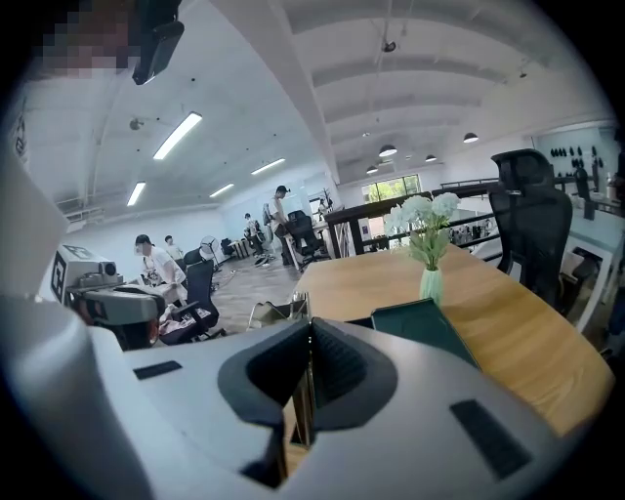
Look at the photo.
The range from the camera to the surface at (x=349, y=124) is 3665 millimeters.
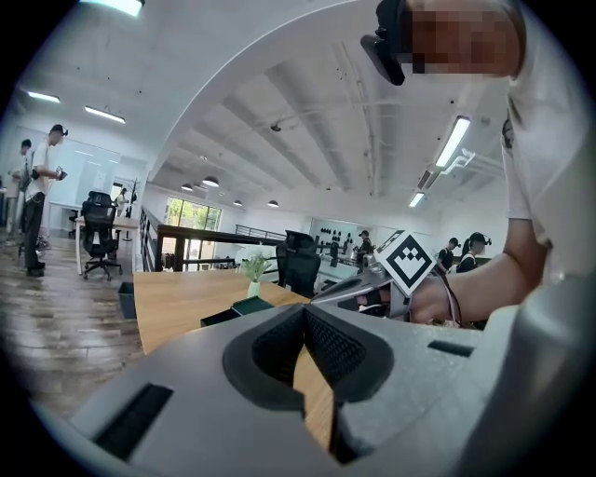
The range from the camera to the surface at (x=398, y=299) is 155 millimeters.
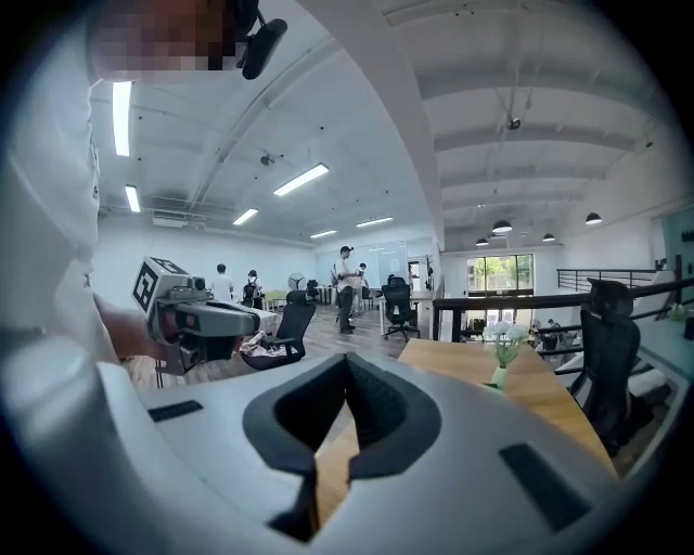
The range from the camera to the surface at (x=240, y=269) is 4777 millimeters.
